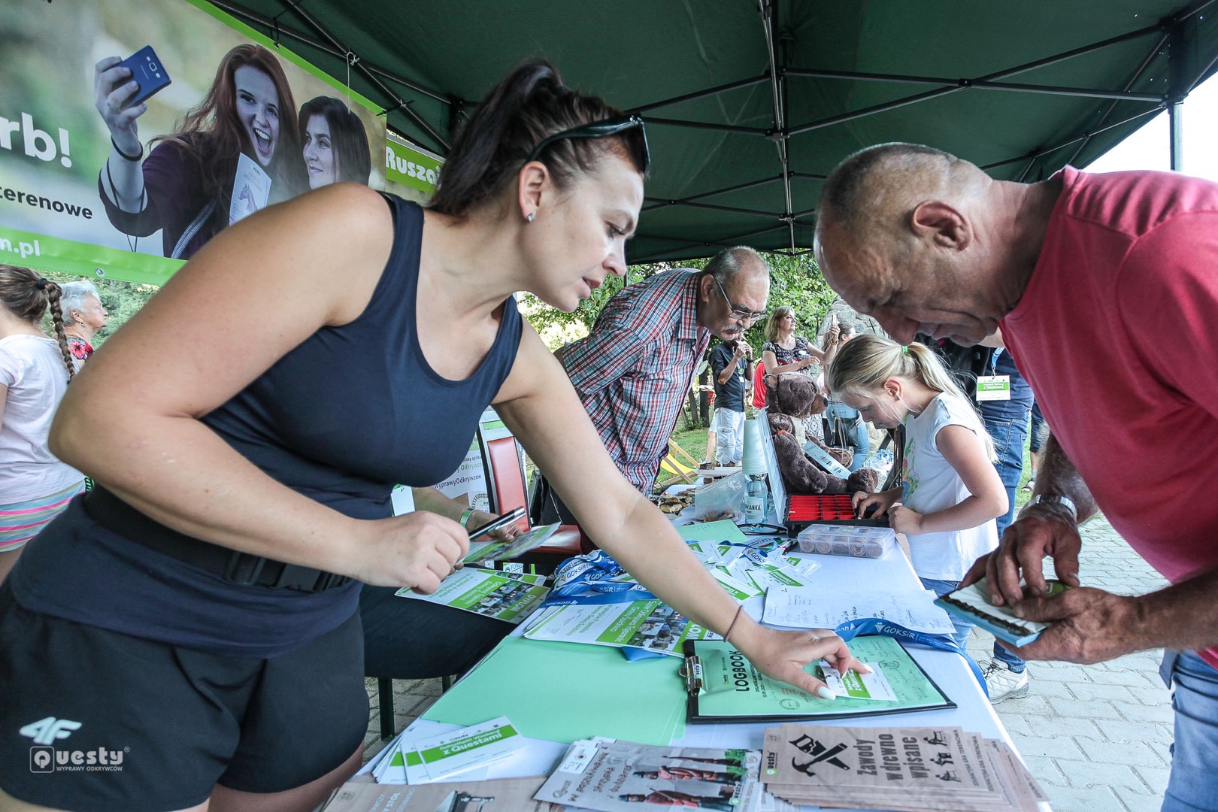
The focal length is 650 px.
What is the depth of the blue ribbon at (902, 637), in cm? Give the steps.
Opposite edges: (835, 627), (987, 687)
Actual size ≈ 32.2 cm
Size in the image = √((987 - 835)² + (687 - 627)²) = 163 px
Distance from the camera = focal length · actual size / size in the image = 650 · 32.2 / 163 = 128.4 cm
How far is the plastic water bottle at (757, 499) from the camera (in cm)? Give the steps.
Opposite edges: (757, 474), (755, 524)
Actual size ≈ 19.2 cm
Size in the image = √((757 - 755)² + (524 - 474)²) = 50 px
Distance from the camera = focal length · actual size / size in the image = 650 · 19.2 / 50 = 249.6 cm
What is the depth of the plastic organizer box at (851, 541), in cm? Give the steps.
Opposite edges: (797, 539), (894, 543)
Actual size ≈ 29.4 cm
Size in the image = √((894 - 797)² + (543 - 539)²) = 97 px
Distance from the camera = focal length · actual size / size in the image = 650 · 29.4 / 97 = 197.0 cm
